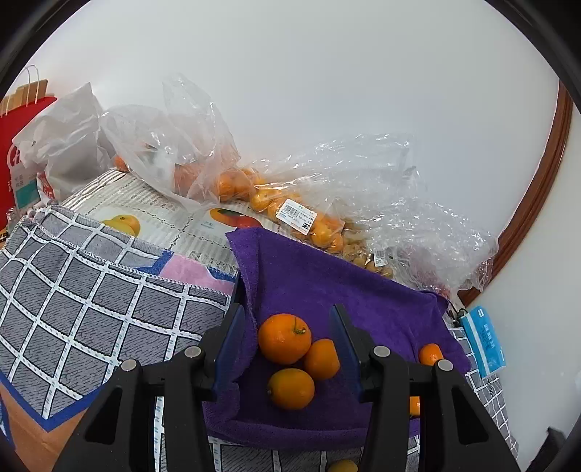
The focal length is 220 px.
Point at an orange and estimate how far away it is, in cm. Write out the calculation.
Position in the image: (283, 336)
Edges: (258, 339), (311, 339)
Size in the image = 311 − 258 = 53 px
Real size ≈ 4.2 cm
Distance = focal length × real size ÷ size in the image = 220 × 4.2 ÷ 53 = 17.4 cm
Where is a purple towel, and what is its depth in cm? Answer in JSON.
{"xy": [287, 276], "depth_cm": 25.6}
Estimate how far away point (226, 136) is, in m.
0.259
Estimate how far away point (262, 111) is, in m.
0.334
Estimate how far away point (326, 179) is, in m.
0.343
